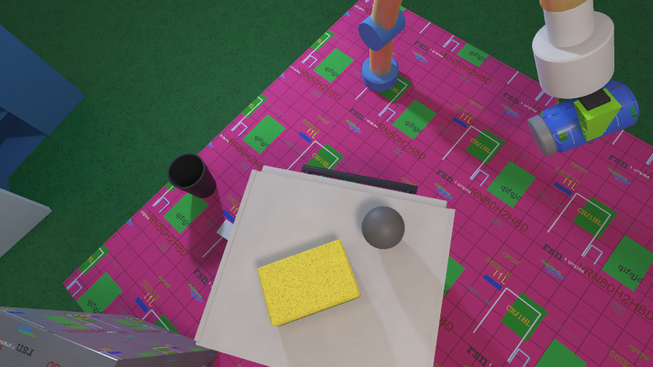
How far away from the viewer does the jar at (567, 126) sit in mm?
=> 477 millimetres.
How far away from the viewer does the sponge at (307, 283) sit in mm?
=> 385 millimetres.
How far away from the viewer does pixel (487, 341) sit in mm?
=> 617 millimetres.
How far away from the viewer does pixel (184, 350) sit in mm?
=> 550 millimetres.
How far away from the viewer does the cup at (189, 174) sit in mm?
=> 753 millimetres.
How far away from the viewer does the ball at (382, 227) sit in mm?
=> 378 millimetres.
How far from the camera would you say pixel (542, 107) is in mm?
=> 756 millimetres.
